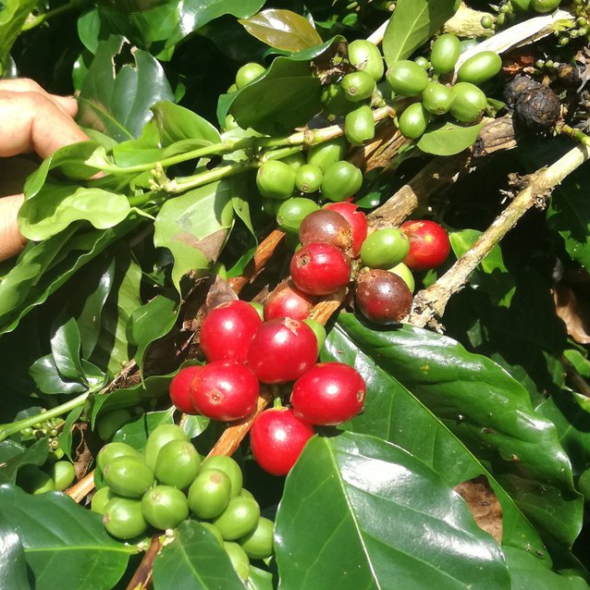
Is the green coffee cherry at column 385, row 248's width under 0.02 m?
Yes.

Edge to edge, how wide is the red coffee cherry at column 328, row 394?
It measures about 0.014 m.

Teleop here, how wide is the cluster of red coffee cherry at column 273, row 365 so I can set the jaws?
About 0.036 m across.

